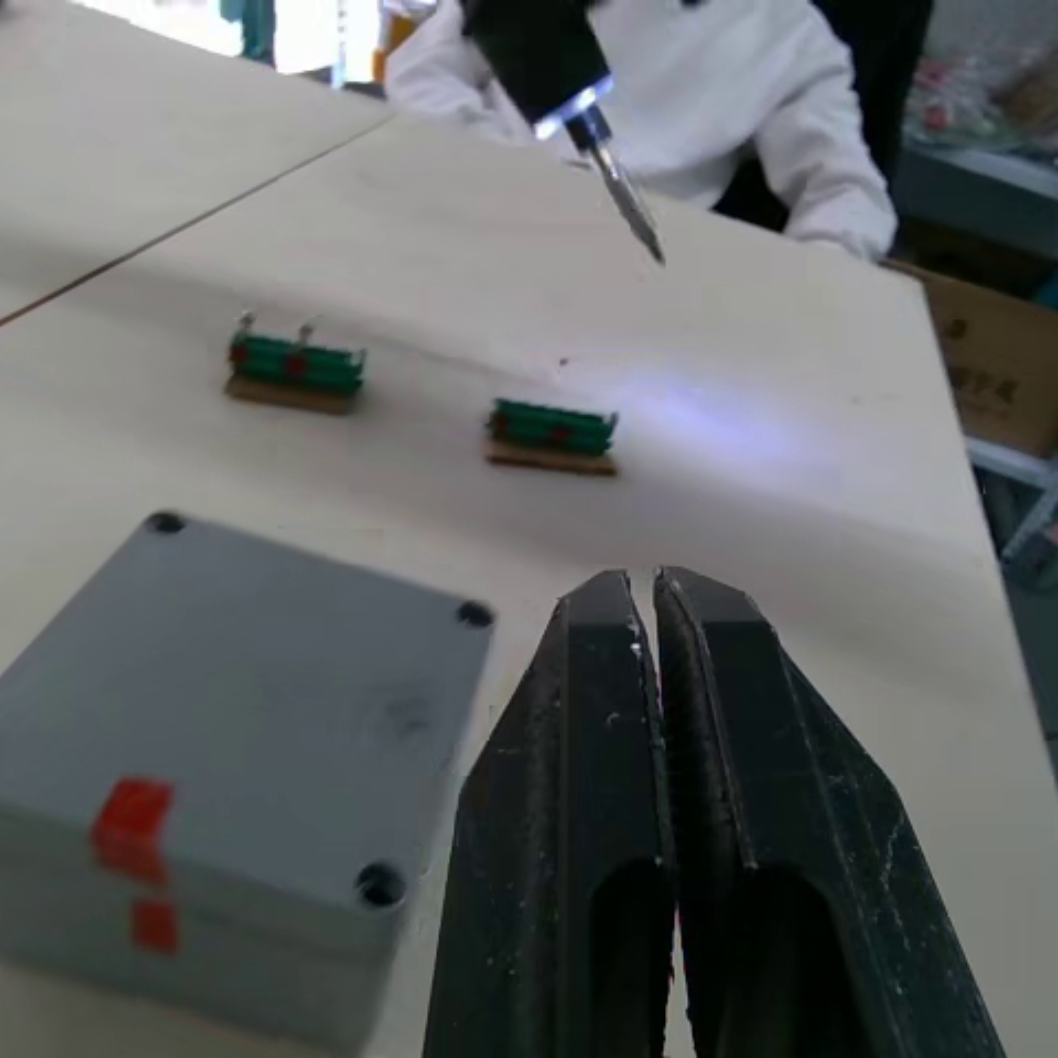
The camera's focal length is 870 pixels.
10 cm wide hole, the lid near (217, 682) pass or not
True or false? true
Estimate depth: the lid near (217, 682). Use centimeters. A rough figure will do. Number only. 15
